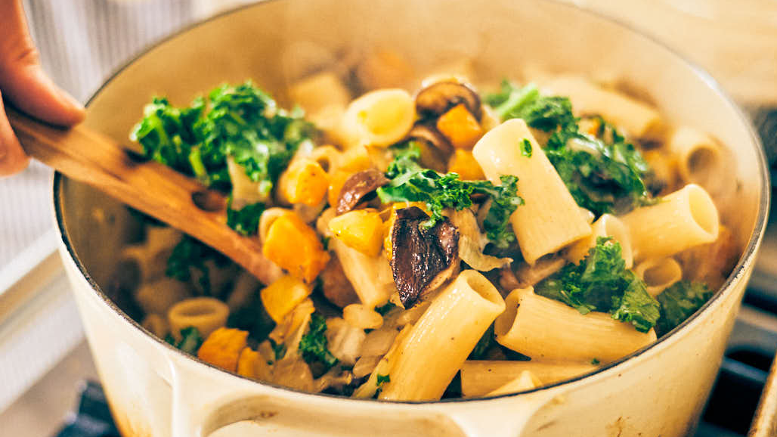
Measured point to point, the sliced mushroom seen at (420, 252) and the wooden spoon seen at (141, 186) are 11 cm apart.
The camera is separated from the sliced mushroom seen at (420, 252) by 32 cm.
From the look of it, the wooden spoon is 36 cm from the camera.
The z-distance from the camera to the pasta tube seen at (564, 331) is 33 cm.
The depth at the roasted butternut squash cube seen at (295, 248) is 34 cm.
